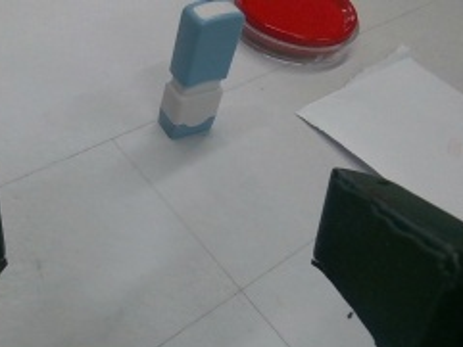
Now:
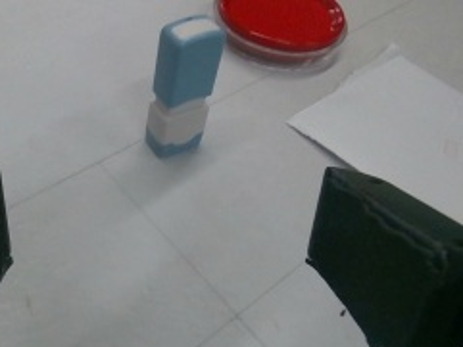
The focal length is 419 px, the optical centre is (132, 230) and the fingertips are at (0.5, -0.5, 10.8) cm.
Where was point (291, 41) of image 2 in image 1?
[304, 35]
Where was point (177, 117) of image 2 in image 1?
[192, 98]
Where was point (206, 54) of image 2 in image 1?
[224, 36]
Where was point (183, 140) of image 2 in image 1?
[196, 123]
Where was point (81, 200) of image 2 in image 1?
[94, 173]
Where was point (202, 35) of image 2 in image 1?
[223, 16]
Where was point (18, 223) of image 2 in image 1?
[31, 190]
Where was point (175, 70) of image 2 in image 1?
[193, 50]
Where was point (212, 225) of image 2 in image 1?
[220, 204]
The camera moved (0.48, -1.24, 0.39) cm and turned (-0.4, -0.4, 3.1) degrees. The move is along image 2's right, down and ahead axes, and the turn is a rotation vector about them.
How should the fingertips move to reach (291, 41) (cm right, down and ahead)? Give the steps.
Same point in image 1: (304, 35)
Lens distortion: small
Without the rotation = (304, 35) rotated by (0.4, 0.4, -3.1) degrees = (297, 22)
Parallax in y = 22 - 41 = -19 px
Pixels from centre = 22 - 230 = -208 px
Depth = (focal length * move down - pixels from centre * move ahead) / parallax = (419 * (-1.24) - (-208) * 0.39) / (-19) = (-519.56 - (-81.12)) / (-19) = -438.44 / (-19) = 23.1 cm
Right of the camera ≈ 8.8 cm
Down from the camera ≈ -10.6 cm
From the fingertips = (right, down, depth) - fingertips = (8.8, -10.6, 23.1) - (0.5, -0.5, 10.8) = (8.3, -10.1, 12.3) cm
Would the fingertips close on that exact spot? no
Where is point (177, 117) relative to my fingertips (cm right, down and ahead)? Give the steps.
Same point in image 1: (192, 98)
Lens distortion: small
Without the rotation = (192, 98) rotated by (0.4, 0.4, -3.1) degrees = (188, 92)
Parallax in y = 92 - 117 = -25 px
Pixels from centre = 92 - 230 = -138 px
Depth = (focal length * move down - pixels from centre * move ahead) / parallax = (419 * (-1.24) - (-138) * 0.39) / (-25) = (-519.56 - (-53.82)) / (-25) = -465.74 / (-25) = 18.6 cm
Right of the camera = (x - centre x) * depth / focal length = (177 - 132) * 18.6 / 419 = 2.0 cm
Down from the camera = (y - centre y) * depth / focal length = (117 - 230) * 18.6 / 419 = -5.0 cm
From the fingertips = (right, down, depth) - fingertips = (2.0, -5.0, 18.6) - (0.5, -0.5, 10.8) = (1.5, -4.5, 7.8) cm
Would the fingertips close on that exact spot? no
